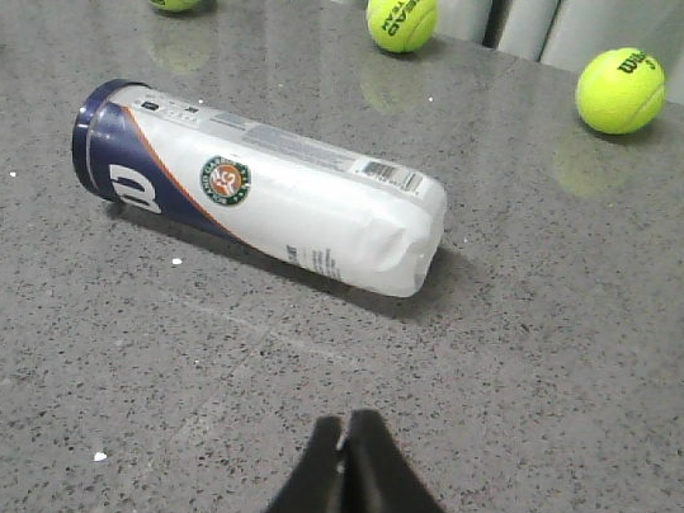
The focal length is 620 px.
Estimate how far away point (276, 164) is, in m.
0.34
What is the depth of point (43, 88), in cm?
50.2
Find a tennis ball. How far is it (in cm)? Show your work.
Location: (621, 85)
Endpoints: (619, 48), (619, 133)
Span in pixels = 133 - 48 = 85 px
Real span: about 6.6 cm
Depth = focal length * real span / span in pixels = 620 * 6.6 / 85 = 48.1 cm
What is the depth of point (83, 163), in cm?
37.2
